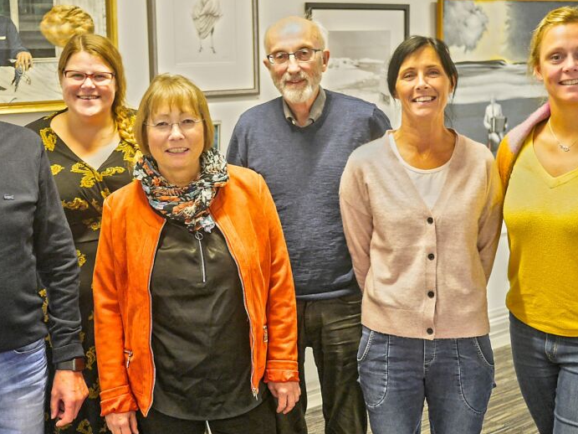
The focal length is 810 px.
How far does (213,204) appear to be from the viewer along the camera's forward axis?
78.7 inches

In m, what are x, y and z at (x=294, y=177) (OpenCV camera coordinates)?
(0.02, -0.12, 2.36)

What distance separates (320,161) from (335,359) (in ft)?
1.91

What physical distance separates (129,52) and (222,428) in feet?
5.43

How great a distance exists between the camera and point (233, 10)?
3342 millimetres

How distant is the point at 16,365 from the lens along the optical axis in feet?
6.20

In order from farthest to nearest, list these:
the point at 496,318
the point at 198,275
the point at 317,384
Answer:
the point at 496,318
the point at 317,384
the point at 198,275

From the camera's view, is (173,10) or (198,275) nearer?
(198,275)

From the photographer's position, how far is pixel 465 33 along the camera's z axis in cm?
423

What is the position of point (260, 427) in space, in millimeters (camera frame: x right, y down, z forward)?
(-72, 533, 2038)

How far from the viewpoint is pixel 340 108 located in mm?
2428

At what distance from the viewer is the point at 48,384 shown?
2230 millimetres

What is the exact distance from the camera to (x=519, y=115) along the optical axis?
459cm

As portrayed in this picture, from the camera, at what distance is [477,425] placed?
208 cm

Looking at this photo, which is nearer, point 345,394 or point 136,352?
point 136,352

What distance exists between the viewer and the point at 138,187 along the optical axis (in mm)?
2001

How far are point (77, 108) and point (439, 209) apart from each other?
3.35 feet

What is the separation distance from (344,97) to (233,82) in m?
1.03

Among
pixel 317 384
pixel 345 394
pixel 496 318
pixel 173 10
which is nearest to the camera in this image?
pixel 345 394

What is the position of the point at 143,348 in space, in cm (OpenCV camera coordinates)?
(-36, 32, 196)

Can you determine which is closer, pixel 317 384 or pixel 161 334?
pixel 161 334

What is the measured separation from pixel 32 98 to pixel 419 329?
1.65m

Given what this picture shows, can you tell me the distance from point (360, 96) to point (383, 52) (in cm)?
25
